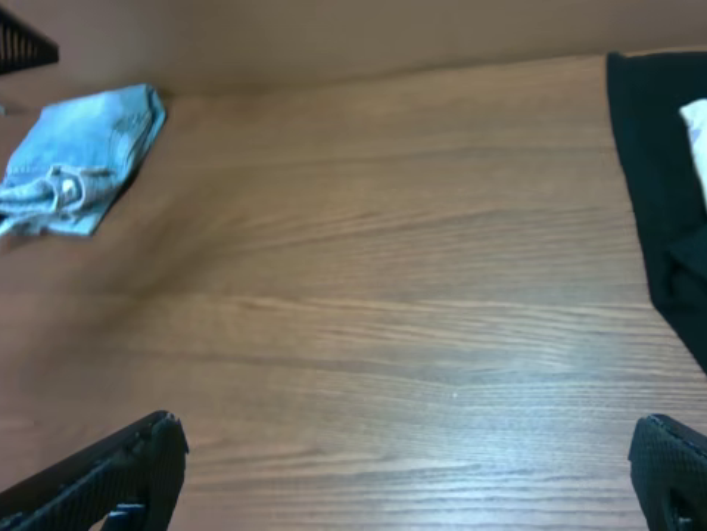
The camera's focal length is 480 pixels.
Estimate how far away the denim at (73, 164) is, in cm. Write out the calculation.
Actual size ≈ 29.0 cm
Opposite edges: (16, 233), (139, 86)
Apparent size = √((139 − 16)² + (233 − 86)²) = 192 px
Depth = focal length × actual size / apparent size = 480 × 29.0 / 192 = 72.5 cm
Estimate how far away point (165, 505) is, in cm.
8.9
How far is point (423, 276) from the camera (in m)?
0.55
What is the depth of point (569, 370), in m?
0.46
